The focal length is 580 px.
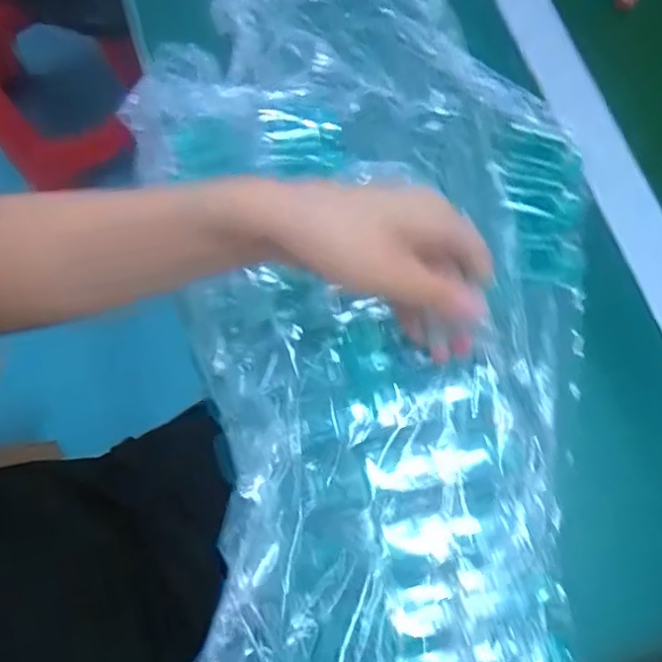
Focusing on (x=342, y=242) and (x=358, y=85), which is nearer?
(x=342, y=242)

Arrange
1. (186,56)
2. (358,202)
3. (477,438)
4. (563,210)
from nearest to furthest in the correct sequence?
1. (358,202)
2. (477,438)
3. (563,210)
4. (186,56)

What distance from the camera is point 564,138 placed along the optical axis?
43.4 cm

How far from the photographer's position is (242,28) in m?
0.458

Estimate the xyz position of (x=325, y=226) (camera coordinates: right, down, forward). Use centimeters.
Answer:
(-0.1, -5.1, 29.6)

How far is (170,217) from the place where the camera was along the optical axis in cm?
31.3

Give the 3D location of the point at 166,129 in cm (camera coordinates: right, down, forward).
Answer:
(-12.2, -15.1, 47.3)

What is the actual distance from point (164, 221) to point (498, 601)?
284mm

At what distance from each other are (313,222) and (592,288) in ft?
0.706

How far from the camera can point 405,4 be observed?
47.9 cm

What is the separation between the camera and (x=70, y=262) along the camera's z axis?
335 millimetres

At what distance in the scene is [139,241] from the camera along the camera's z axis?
323 mm

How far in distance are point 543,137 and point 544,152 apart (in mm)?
13

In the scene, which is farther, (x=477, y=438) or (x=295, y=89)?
(x=295, y=89)

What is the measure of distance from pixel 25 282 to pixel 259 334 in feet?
0.439

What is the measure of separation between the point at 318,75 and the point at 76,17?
623mm

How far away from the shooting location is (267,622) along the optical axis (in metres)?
0.325

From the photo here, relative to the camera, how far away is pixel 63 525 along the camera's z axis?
380mm

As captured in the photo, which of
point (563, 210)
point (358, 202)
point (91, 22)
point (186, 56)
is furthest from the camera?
point (91, 22)

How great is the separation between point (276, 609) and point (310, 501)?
0.064 meters

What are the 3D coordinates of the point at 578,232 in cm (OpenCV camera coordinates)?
(18.0, -7.0, 41.0)

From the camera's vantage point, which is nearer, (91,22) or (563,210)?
(563,210)

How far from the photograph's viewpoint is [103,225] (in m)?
0.320
